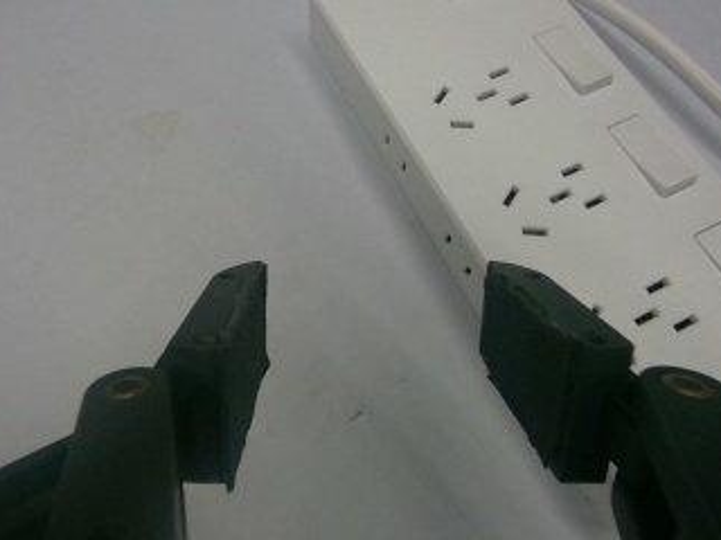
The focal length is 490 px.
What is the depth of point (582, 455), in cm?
7.4
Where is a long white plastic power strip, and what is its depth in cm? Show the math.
Pixel: (557, 183)
Edge pixels: (471, 303), (674, 128)
Span in pixels = sqrt((674 - 471)^2 + (303 - 128)^2) = 268 px
Real span: about 9.0 cm
Depth = focal length * real span / span in pixels = 490 * 9.0 / 268 = 16.5 cm
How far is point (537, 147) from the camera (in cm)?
16.2
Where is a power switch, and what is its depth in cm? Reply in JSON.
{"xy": [589, 75], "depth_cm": 16.8}
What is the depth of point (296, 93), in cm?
20.2
